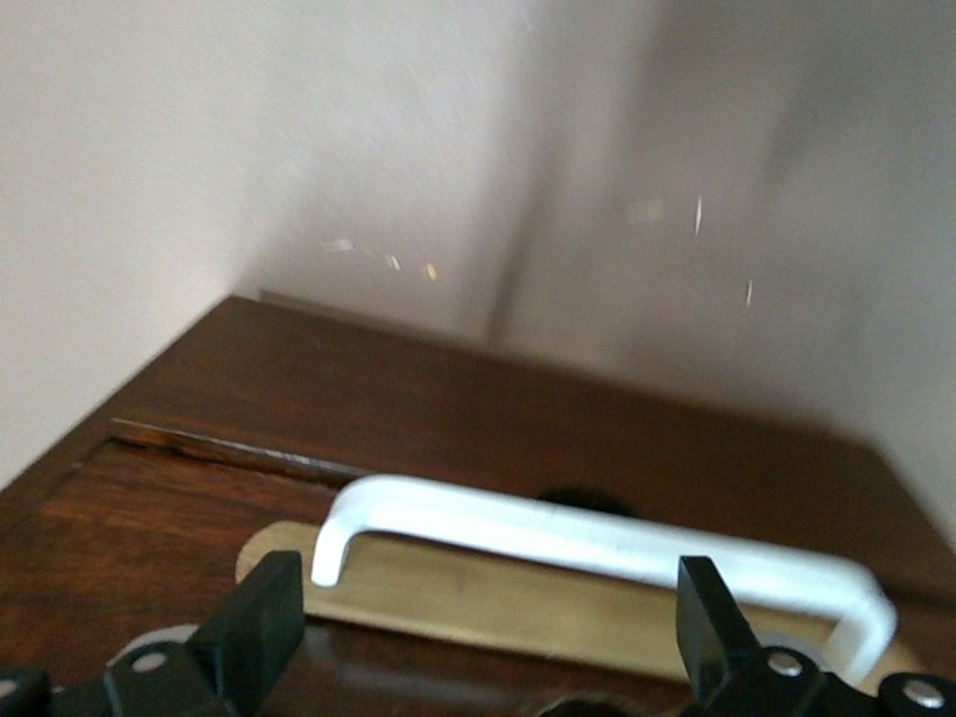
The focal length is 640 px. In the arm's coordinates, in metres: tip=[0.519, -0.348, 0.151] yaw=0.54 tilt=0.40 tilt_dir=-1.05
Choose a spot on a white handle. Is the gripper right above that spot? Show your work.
White handle: at (601, 545)
Going straight down, the gripper lands at: (510, 302)
Gap right in the image ≈ 0.029 m
Gap up in the image ≈ 0.004 m
Image right, in the arm's axes = (cos(yaw), sin(yaw)) = (cos(0.54), sin(0.54)) = (0.858, 0.514)
Image up, in the arm's axes = (-sin(yaw), cos(yaw)) = (-0.514, 0.858)
Move = gap right × image right + gap up × image up = 0.029 × (0.858, 0.514) + 0.004 × (-0.514, 0.858) = (0.023, 0.018) m
New position = tip + move = (0.519, -0.348) + (0.023, 0.018) = (0.542, -0.330) m
Distance to move = √(0.023² + 0.018²) = 0.029 m
Lined up (within 0.02 m)? 0.029 ≥ 0.02, so no
